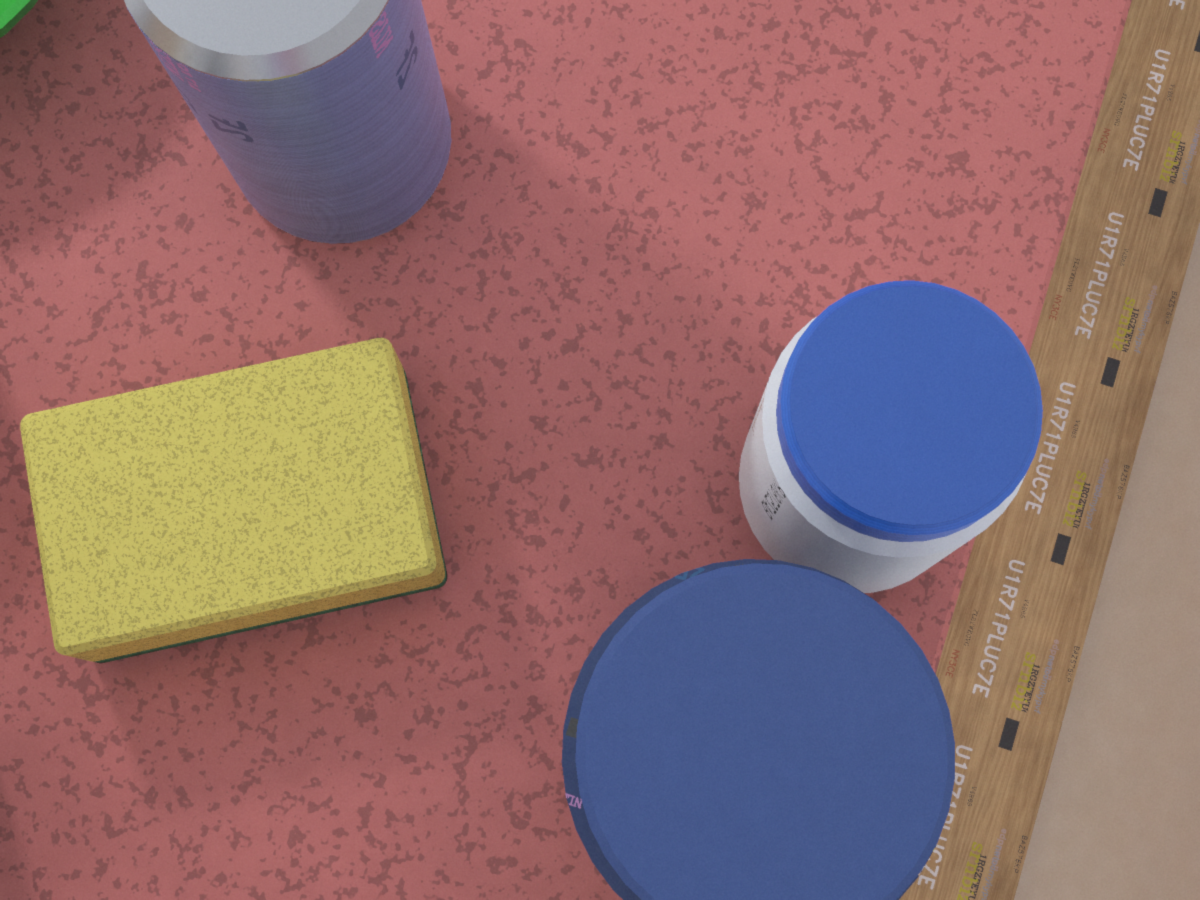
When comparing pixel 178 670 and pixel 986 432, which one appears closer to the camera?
pixel 986 432

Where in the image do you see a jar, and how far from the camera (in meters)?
(890,434), 0.367 meters

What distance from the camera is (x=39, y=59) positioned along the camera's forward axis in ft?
1.62

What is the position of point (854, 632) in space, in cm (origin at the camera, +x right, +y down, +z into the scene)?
(5.3, 3.8, 34.0)

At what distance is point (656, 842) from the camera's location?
332 millimetres

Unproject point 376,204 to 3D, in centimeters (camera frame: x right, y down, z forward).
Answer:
(-6.2, -6.8, 45.5)

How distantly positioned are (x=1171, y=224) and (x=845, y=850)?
1.19 meters

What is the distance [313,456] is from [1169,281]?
1115 millimetres

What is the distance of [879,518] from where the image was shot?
36.3 cm

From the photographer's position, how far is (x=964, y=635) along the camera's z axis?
4.360ft

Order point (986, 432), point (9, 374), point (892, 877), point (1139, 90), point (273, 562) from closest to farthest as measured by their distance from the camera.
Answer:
point (892, 877) < point (986, 432) < point (273, 562) < point (9, 374) < point (1139, 90)

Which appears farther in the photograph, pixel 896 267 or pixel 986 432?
pixel 896 267

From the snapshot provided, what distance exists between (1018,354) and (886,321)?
31 millimetres

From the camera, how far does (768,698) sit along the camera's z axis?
33.7cm

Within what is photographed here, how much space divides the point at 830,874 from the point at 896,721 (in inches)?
1.33

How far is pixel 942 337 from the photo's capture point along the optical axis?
37.1 centimetres

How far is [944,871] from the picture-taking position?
129.2 centimetres

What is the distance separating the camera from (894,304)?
37.3cm
